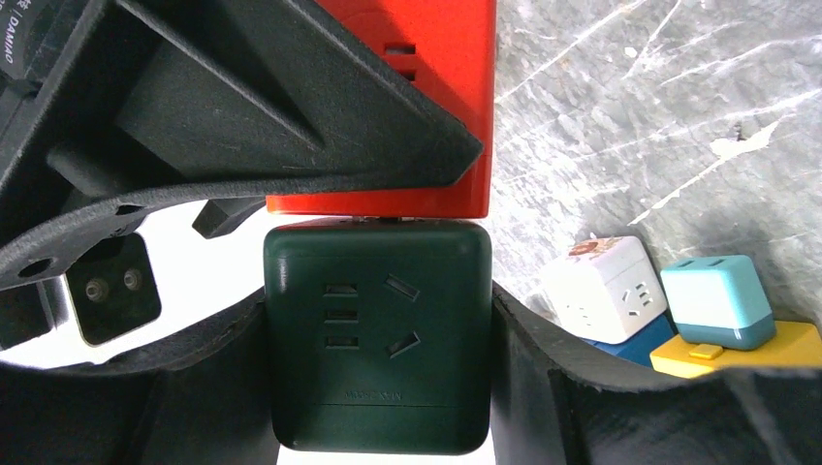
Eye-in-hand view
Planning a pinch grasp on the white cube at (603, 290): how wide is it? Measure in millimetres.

about 73 millimetres

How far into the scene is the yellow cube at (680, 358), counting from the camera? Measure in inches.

about 9.1 inches

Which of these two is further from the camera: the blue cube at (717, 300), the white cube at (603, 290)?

the white cube

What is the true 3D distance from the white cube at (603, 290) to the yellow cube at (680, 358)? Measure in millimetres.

about 59 millimetres

